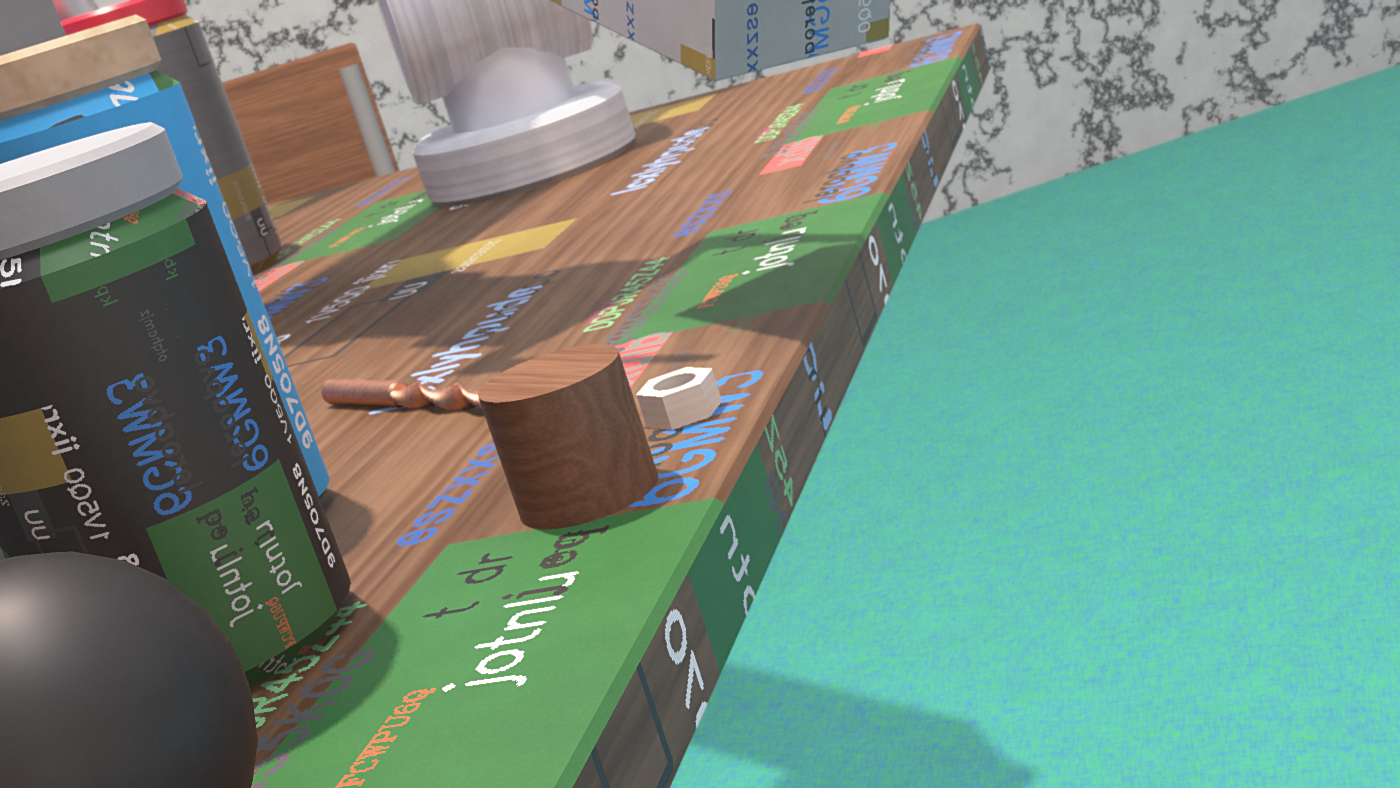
Question: From where this photo was taken, how far away is the nut at column 679, row 398 (inches)? Just the number.
Answer: 18.5

Question: What's the range from the camera to the cylinder at column 569, row 436 (inches)? Just the number.
Answer: 16.4

Question: What's the distance from my viewpoint to the spot at column 152, row 207 (inches)? Just the number.
Answer: 14.5

